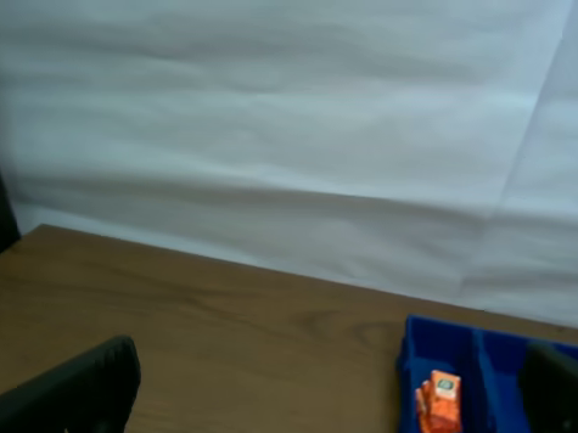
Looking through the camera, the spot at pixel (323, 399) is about 0.533 metres away.
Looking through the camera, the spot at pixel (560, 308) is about 0.637 metres away.
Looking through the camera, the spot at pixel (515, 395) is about 0.530 metres away.
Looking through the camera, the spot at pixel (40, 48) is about 0.637 metres away.
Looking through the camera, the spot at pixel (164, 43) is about 0.585 metres away.
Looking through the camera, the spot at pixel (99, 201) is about 0.754 metres away.
